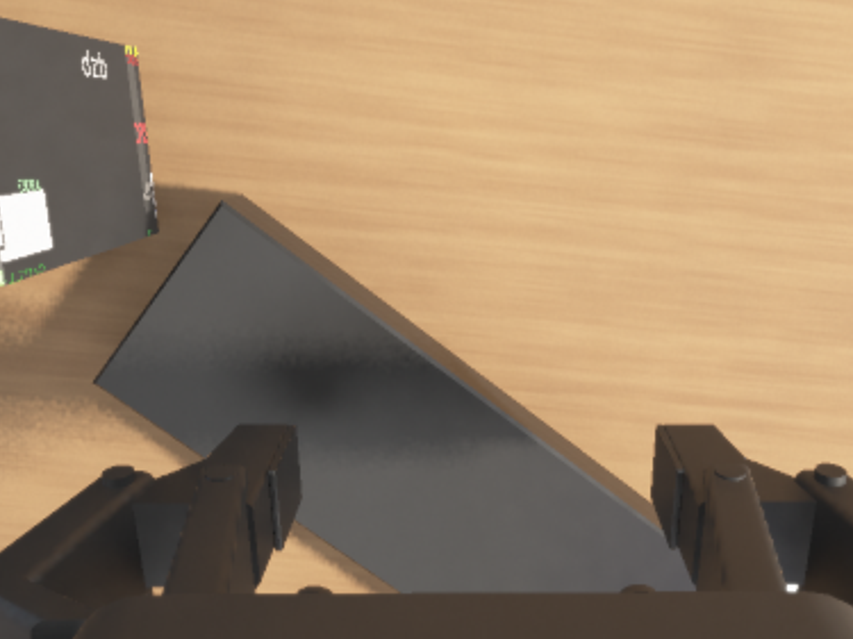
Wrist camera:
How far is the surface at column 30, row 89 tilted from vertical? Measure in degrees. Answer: 0°
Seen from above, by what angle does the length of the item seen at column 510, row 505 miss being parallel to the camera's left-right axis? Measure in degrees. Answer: 37°
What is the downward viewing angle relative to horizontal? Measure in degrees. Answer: 77°
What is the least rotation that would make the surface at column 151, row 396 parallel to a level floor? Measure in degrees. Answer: 0°
